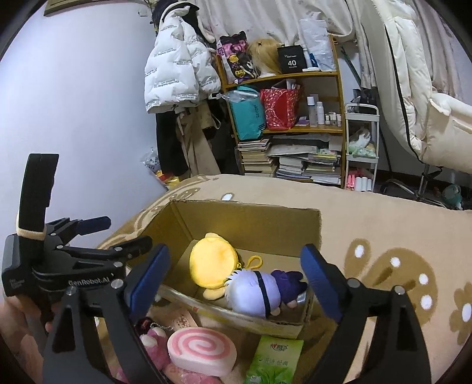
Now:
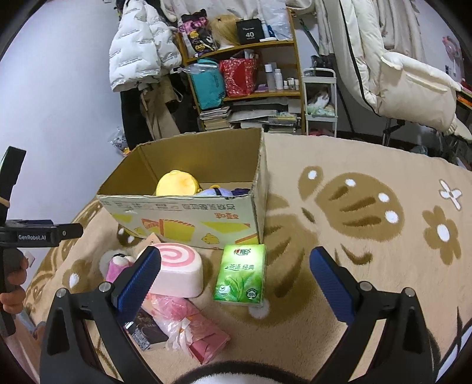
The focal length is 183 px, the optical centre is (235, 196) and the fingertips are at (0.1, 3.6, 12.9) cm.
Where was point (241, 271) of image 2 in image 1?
[275, 366]
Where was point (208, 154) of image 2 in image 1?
[253, 225]
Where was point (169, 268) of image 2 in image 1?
[201, 360]
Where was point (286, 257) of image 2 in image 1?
[319, 349]
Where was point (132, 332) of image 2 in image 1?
out of view
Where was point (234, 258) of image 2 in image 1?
[270, 352]
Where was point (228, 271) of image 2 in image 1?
[261, 363]
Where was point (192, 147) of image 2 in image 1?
[234, 215]
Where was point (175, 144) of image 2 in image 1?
[215, 209]
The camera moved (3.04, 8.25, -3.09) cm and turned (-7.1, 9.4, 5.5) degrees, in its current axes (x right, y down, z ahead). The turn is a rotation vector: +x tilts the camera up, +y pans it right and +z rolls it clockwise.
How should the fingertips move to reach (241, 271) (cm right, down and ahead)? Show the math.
In image 1: (275, 366)
Lens distortion: too large to triangulate
Depth by eye ≈ 19.1 cm
Right of the camera ≈ 0.7 cm
Down from the camera ≈ 8.4 cm
Offset = (right, down, depth) - fingertips = (0.7, 8.4, 19.1) - (0.1, 3.6, 12.9) = (0.6, 4.8, 6.2) cm
If I closed now, would that point be between the fingertips? no
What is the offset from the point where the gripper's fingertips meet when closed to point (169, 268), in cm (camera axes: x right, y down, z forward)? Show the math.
In image 1: (201, 360)
Lens distortion: too large to triangulate
Depth by eye ≈ 17.7 cm
Right of the camera ≈ -7.1 cm
Down from the camera ≈ 7.9 cm
Offset = (right, down, depth) - fingertips = (-7.1, 7.9, 17.7) - (0.1, 3.6, 12.9) = (-7.2, 4.3, 4.8) cm
If I closed now, would that point be between the fingertips? no
